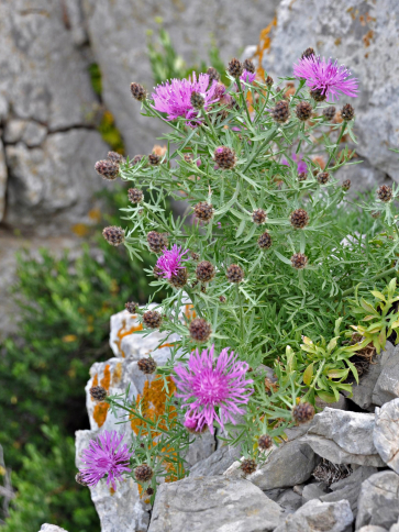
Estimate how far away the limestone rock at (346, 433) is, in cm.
88.3
